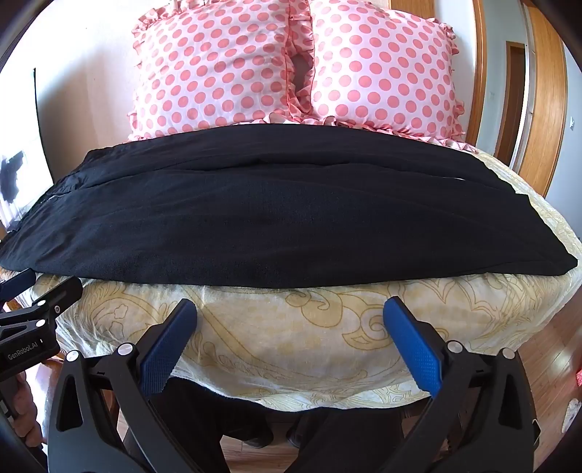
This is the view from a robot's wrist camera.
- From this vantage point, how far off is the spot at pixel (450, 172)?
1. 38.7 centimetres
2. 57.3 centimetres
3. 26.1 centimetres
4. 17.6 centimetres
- 3
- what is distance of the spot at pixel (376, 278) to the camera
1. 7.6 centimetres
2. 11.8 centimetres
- 2
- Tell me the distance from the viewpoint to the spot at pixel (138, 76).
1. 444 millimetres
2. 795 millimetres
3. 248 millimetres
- 1
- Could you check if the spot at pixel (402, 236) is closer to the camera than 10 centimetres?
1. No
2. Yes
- 1
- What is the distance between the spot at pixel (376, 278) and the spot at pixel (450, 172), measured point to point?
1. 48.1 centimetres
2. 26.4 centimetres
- 2
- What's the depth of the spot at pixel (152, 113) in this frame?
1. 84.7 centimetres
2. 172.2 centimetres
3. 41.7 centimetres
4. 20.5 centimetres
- 3
